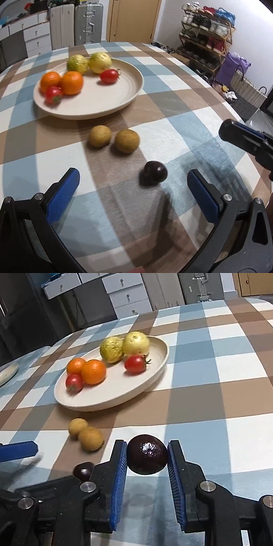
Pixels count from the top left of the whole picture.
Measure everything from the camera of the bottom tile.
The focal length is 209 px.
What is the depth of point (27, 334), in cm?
197.8
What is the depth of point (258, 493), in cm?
13.6
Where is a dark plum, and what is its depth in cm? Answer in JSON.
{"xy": [147, 455], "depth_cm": 11.2}
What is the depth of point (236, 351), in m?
0.297
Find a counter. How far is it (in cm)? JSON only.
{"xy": [255, 400], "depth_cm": 21.2}
